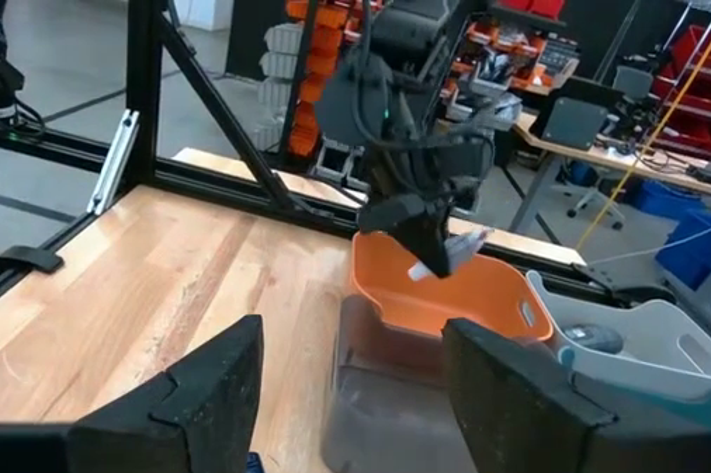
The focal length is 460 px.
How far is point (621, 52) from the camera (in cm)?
373.6
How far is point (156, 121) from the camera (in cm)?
63.6
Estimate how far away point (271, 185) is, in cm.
65.5
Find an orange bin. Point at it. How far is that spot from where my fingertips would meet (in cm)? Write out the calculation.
Where the fingertips would meet: at (350, 331), depth: about 10.9 cm
Orange bin: at (486, 295), depth: about 54.2 cm
Ahead = object depth - fingertip depth = 54.2 - 10.9 = 43.3 cm
Right of the fingertips: about 20.5 cm
Down from the fingertips: about 3.0 cm
Distance = sqrt(ahead^2 + right^2 + down^2) = sqrt(43.3^2 + 20.5^2 + 3.0^2) = 48.0 cm
